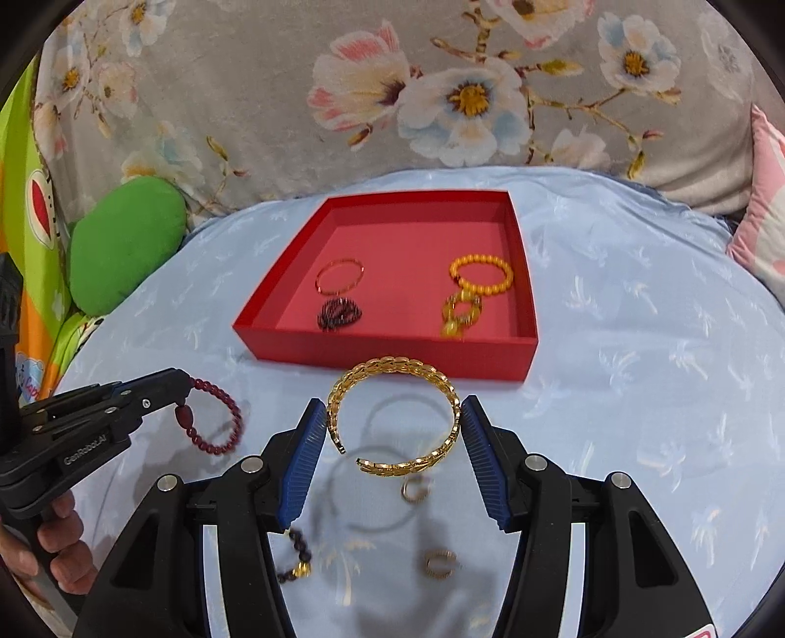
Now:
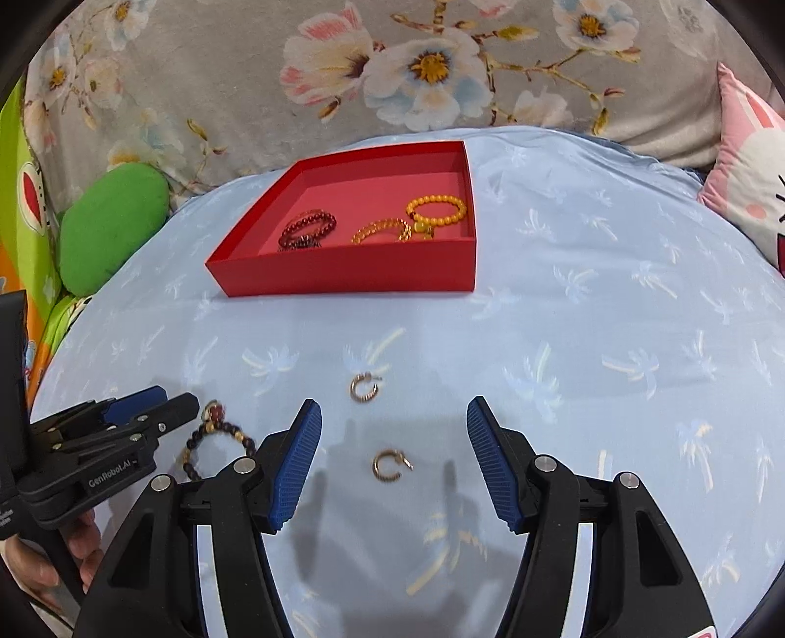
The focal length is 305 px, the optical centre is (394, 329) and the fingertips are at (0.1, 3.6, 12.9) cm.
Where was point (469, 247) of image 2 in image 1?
[531, 347]
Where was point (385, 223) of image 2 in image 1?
[428, 287]
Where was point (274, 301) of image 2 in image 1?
[309, 374]
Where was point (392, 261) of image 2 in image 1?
[445, 352]
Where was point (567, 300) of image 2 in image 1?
[611, 391]
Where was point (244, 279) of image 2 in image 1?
[275, 346]
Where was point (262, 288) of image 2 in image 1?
[295, 358]
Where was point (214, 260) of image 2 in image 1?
[241, 324]
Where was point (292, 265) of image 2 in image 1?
[330, 342]
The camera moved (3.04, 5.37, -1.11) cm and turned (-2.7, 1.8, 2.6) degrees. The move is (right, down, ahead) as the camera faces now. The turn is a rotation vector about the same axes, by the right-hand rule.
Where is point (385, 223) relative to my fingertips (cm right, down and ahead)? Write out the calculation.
In image 1: (428, 287)
Lens distortion: too large to triangulate
Depth by eye ~ 29.5 cm
Right of the camera ~ -0.9 cm
Down from the camera ~ -10.8 cm
From the fingertips = (right, down, depth) - fingertips = (-0.9, -10.8, 29.5) - (0.1, 3.6, 12.9) = (-1.0, -14.4, 16.6) cm
If I closed now, would that point be between the fingertips? no
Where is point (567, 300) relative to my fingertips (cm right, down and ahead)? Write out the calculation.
In image 1: (611, 391)
Lens distortion: too large to triangulate
Depth by eye ~ 20.6 cm
Right of the camera ~ 13.3 cm
Down from the camera ~ -2.3 cm
From the fingertips = (right, down, depth) - fingertips = (13.3, -2.3, 20.6) - (0.1, 3.6, 12.9) = (13.2, -5.9, 7.7) cm
If I closed now, would that point be between the fingertips? no
